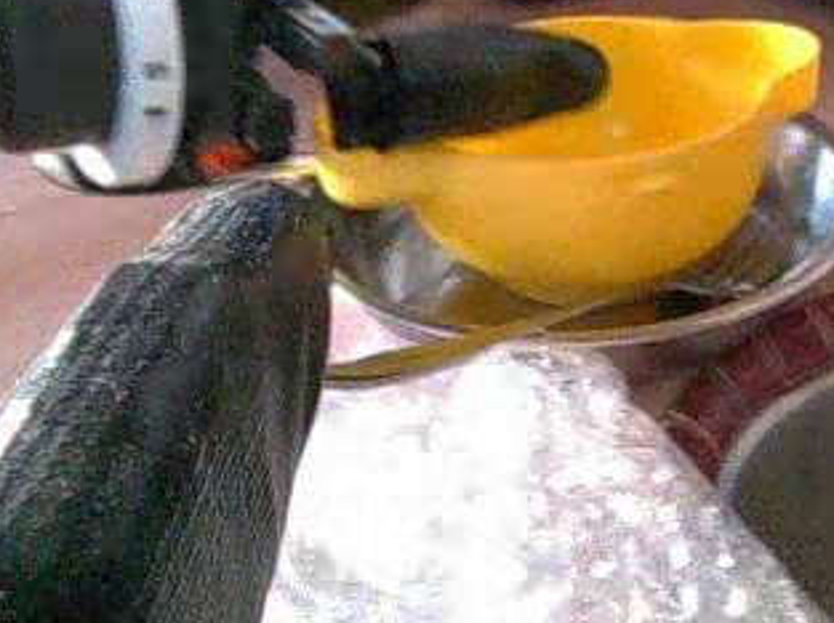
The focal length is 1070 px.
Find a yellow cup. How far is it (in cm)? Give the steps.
Location: (584, 203)
Endpoints: (353, 151), (763, 166)
Size in pixels = sqrt((763 - 353)^2 + (166 - 151)^2) = 410 px
Physical size ≈ 10.9 cm
Depth = focal length * physical size / size in pixels = 1070 * 10.9 / 410 = 28.4 cm
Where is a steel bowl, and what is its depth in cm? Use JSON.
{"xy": [390, 262], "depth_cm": 29.6}
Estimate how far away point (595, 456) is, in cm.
20.1
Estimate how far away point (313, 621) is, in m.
0.175
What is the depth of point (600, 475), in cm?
19.6
